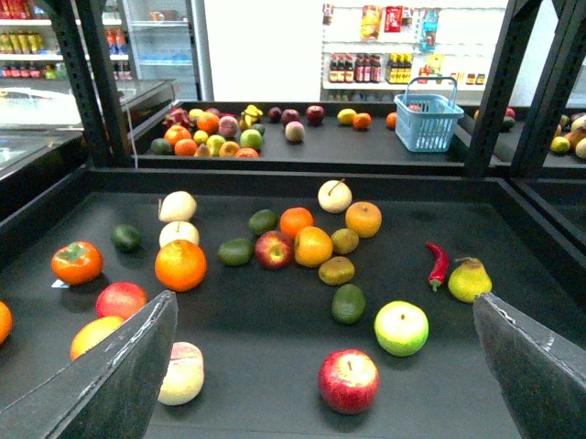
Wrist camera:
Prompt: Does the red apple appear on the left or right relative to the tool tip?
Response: Right.

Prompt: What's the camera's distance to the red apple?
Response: 48.7 centimetres.

